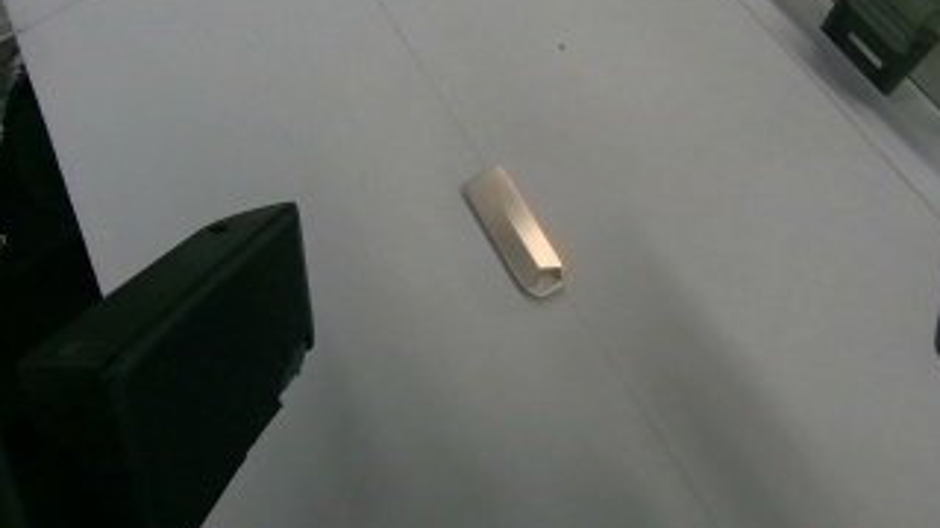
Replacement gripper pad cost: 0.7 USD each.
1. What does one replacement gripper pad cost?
Each replacement gripper pad costs 0.7 USD.
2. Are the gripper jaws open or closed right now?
Open
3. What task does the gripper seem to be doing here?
Probably picking up a small metallic object
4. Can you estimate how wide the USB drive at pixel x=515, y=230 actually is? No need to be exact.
13 millimeters
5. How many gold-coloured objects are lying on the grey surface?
One
